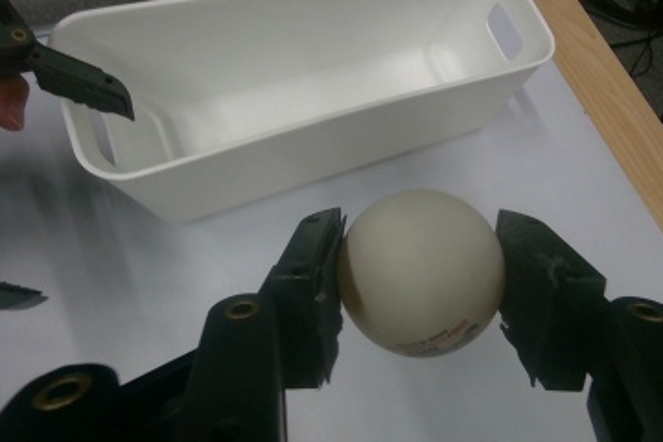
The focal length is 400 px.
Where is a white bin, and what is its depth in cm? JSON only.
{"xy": [293, 102], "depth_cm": 31.6}
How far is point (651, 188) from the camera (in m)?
0.38
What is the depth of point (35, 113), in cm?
28.1
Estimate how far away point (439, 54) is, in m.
0.35
